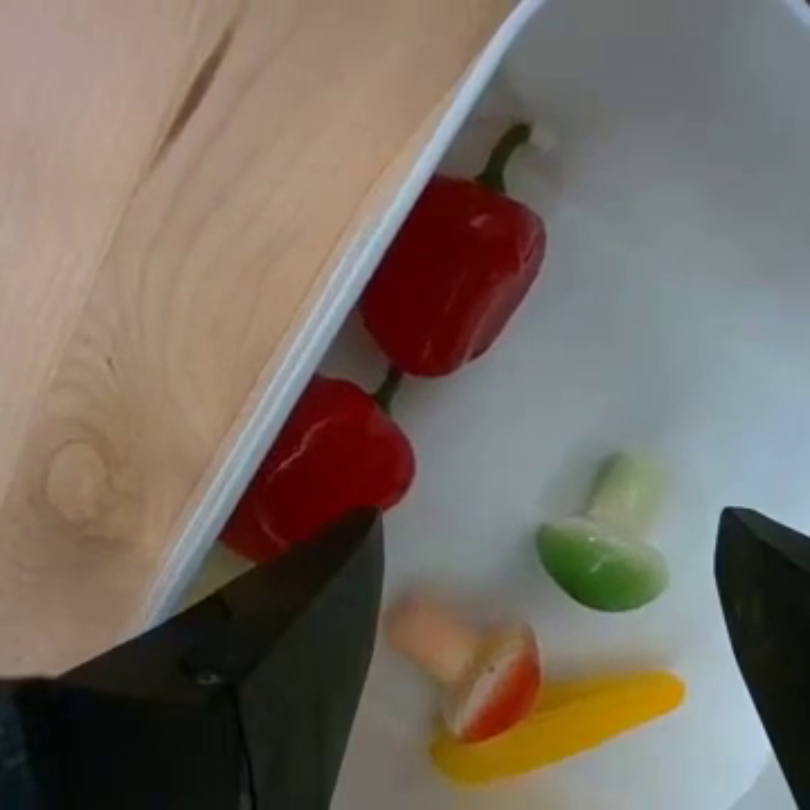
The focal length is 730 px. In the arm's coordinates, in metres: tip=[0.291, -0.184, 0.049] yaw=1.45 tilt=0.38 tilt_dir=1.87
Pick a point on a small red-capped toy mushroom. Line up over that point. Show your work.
Small red-capped toy mushroom: pixel (482, 664)
Where the gripper would land: (424, 454)
Error right in the image ≈ 0.012 m
Error up in the image ≈ -0.051 m
Image right, in the arm's axes = (cos(yaw), sin(yaw)) = (cos(1.45), sin(1.45)) = (0.121, 0.993)
Image up, in the arm's axes = (-sin(yaw), cos(yaw)) = (-0.993, 0.121)
Move = error right × image right + error up × image up = 0.012 × (0.121, 0.993) + (-0.051) × (-0.993, 0.121) = (0.052, 0.006) m
Goal = tip + move = (0.291, -0.184) + (0.052, 0.006) = (0.343, -0.178) m
Length of the move = √(0.052² + 0.006²) = 0.052 m
Already lined up (within 0.02 m)? 0.052 ≥ 0.02, so no
